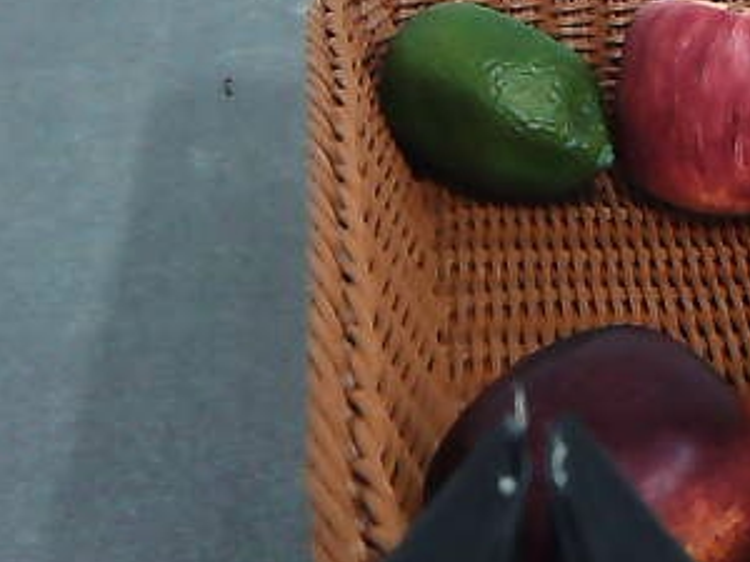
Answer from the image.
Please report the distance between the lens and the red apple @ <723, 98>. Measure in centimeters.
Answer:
roughly 34.3 cm
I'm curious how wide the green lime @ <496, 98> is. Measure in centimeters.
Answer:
roughly 5.8 cm
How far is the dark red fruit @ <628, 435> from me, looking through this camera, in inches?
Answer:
roughly 8.1 in
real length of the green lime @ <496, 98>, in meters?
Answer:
roughly 0.083 m
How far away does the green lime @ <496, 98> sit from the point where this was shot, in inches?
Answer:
roughly 13.9 in
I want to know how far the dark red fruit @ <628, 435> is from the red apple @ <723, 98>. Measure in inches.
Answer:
roughly 6.2 in
